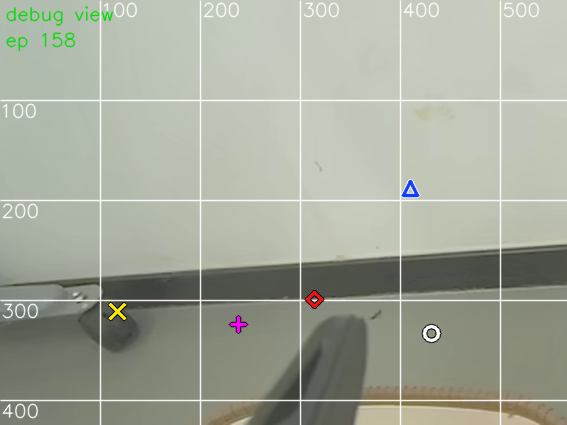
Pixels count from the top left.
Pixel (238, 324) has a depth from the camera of 84 centimetres.
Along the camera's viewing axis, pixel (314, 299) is 81 centimetres out.
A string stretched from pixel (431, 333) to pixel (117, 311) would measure 37 centimetres.
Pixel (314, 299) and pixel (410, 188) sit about 20 centimetres from each other.
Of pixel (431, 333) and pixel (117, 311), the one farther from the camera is pixel (117, 311).
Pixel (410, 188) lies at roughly 67 centimetres from the camera.
